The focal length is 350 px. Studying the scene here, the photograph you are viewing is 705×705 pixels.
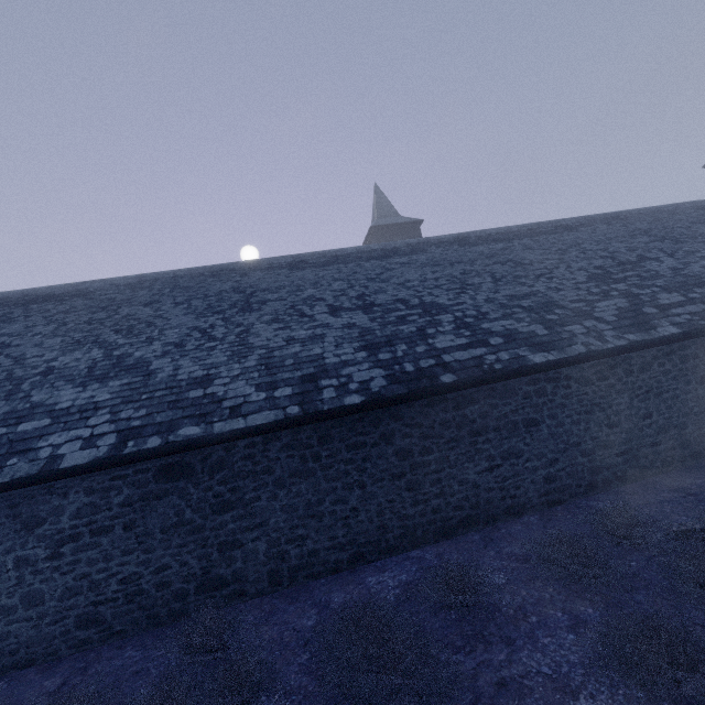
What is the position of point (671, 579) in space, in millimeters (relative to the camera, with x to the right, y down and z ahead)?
(3930, 2803, 4344)

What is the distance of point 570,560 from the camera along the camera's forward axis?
479 centimetres

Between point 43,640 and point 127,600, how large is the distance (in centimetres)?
126

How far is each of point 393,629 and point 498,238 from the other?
49.3 feet

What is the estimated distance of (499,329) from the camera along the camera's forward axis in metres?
8.70

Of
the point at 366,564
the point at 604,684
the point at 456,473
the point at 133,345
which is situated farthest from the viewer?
the point at 133,345

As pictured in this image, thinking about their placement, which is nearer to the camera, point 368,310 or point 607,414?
point 607,414

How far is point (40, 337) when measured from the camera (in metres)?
9.41

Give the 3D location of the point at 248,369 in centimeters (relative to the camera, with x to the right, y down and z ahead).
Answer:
(-231, 38, 784)

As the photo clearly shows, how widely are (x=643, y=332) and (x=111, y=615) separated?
39.5 ft

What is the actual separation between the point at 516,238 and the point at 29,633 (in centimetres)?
1803

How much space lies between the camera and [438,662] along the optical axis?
3.61 m

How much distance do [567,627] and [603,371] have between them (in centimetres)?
574

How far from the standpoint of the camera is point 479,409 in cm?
731

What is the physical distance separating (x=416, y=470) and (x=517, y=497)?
2161mm

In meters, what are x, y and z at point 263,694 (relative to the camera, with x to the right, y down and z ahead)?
(-0.94, 3.62, 3.73)

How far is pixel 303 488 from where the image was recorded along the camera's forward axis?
21.4 ft

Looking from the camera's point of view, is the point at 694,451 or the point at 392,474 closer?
the point at 392,474

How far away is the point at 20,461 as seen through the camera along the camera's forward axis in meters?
6.00

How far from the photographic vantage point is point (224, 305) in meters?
10.6

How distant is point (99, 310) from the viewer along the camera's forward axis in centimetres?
1075

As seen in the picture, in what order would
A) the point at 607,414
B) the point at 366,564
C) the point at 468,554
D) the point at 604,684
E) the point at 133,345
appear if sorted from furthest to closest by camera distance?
1. the point at 133,345
2. the point at 607,414
3. the point at 366,564
4. the point at 468,554
5. the point at 604,684

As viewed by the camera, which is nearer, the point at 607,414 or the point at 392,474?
the point at 392,474
